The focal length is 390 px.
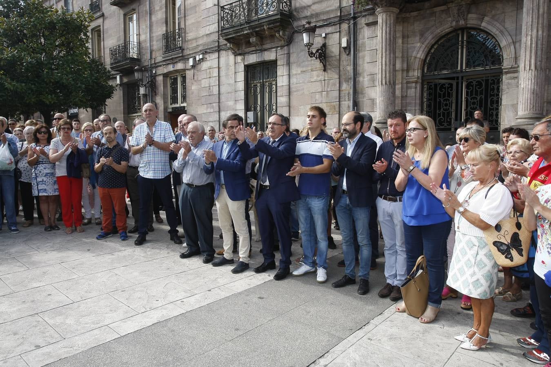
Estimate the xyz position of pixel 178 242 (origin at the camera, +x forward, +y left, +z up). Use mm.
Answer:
(6375, 1563, -948)

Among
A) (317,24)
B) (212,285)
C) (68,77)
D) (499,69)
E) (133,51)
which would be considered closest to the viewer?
(212,285)

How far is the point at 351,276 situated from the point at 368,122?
6.46 feet

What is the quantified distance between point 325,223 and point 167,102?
15.2 metres

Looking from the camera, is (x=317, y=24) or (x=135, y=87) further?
(x=135, y=87)

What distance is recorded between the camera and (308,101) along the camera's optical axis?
41.9 ft

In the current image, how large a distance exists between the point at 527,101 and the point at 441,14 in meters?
3.25

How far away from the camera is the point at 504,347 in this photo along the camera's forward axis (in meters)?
3.18

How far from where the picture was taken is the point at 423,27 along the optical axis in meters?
10.4

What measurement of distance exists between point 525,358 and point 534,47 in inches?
304

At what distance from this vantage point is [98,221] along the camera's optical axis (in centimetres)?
780

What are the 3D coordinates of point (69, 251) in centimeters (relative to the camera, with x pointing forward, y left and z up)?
(591, 308, -103)

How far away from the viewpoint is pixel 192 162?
17.5ft

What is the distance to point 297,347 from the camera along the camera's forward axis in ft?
10.4

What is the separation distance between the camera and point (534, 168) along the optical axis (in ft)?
10.2

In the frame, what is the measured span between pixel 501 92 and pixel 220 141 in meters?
7.63

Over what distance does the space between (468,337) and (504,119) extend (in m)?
7.82

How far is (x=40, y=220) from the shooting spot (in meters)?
7.80

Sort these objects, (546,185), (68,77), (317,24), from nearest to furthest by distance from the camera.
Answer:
1. (546,185)
2. (317,24)
3. (68,77)

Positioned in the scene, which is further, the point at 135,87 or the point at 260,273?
the point at 135,87

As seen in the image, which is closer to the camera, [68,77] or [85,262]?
[85,262]

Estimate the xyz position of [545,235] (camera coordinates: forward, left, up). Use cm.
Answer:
(270, -185, -35)

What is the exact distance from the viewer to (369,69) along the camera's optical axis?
11.2 m
